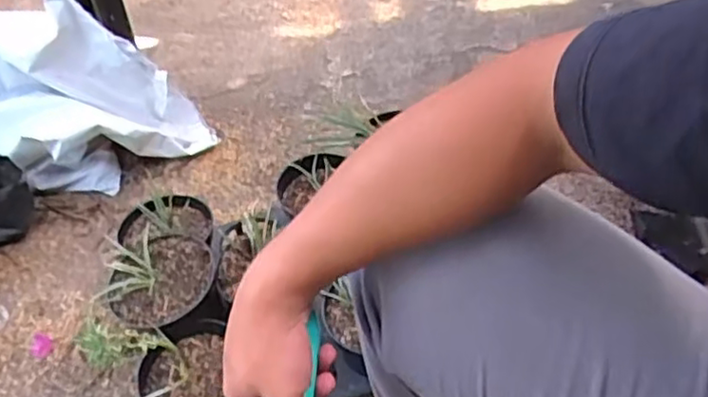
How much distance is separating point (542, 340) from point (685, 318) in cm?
8.9

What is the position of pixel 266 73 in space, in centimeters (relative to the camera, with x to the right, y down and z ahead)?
(-16.9, -24.1, 126.5)

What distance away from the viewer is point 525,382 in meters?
0.405

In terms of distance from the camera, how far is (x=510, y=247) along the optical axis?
401mm

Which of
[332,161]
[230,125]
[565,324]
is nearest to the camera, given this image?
[565,324]

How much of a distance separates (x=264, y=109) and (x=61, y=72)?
0.350 metres

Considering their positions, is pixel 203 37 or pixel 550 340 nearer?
pixel 550 340

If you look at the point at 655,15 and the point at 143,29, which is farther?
the point at 143,29

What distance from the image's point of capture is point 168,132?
108.6cm

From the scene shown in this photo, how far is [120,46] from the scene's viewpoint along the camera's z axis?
1002mm

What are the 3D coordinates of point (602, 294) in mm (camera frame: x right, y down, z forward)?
(146, 57, 402)

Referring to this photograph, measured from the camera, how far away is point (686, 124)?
283 mm

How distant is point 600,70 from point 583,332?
158 mm

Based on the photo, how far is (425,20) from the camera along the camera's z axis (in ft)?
4.316

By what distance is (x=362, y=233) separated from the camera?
1.245 ft

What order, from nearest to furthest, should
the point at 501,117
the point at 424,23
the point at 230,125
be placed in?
the point at 501,117 → the point at 230,125 → the point at 424,23

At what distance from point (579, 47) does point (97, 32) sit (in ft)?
2.737

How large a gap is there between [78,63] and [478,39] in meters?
0.723

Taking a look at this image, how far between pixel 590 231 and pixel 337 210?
16.6cm

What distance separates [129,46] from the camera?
3.282ft

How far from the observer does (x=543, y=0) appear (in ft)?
4.352

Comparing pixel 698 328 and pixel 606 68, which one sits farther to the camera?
pixel 698 328

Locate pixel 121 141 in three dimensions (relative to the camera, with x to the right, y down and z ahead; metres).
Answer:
(-0.374, -0.091, 1.049)
